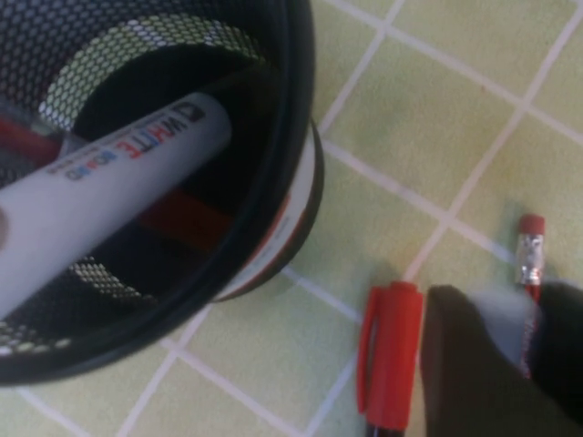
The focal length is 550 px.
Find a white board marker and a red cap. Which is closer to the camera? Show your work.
White board marker: at (119, 201), depth ≈ 10.2 cm
Red cap: at (392, 346), depth ≈ 16.0 cm
Depths: 10.2 < 16.0
Closer: white board marker
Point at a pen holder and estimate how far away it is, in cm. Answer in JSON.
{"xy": [293, 137], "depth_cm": 8.2}
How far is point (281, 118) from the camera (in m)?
0.082
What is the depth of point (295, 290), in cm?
17.4
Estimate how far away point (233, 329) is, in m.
0.176
